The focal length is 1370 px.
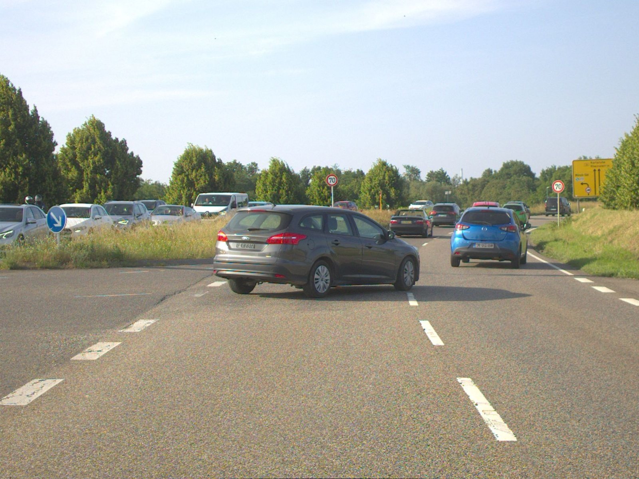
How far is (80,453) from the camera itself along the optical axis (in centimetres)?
841

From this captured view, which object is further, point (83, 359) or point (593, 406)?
point (83, 359)

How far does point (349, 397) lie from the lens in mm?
10899

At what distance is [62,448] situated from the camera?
854 centimetres

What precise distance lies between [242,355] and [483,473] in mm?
6107

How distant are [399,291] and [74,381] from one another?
41.0 feet

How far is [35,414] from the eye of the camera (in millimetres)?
9911

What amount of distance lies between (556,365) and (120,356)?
4301mm

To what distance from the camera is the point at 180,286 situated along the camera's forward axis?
81.7 ft

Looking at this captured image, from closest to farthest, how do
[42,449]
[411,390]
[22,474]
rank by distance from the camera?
[22,474] → [42,449] → [411,390]

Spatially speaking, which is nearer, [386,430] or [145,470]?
[145,470]

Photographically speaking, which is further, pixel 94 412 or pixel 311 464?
pixel 94 412

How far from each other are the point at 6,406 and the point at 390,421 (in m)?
2.91

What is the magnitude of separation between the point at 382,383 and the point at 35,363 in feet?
11.5

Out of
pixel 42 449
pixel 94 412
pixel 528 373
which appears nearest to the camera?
pixel 42 449

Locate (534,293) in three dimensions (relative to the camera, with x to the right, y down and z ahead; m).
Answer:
(3.75, 0.94, 23.82)

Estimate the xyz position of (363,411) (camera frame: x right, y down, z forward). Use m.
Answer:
(0.32, 1.27, 10.17)

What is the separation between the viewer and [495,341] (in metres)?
15.6

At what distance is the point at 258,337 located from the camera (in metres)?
15.6

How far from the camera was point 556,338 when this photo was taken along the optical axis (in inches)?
634

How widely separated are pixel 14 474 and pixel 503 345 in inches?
323

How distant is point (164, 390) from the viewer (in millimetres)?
11238

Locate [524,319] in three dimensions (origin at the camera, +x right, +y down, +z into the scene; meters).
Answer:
(2.77, 1.08, 18.54)
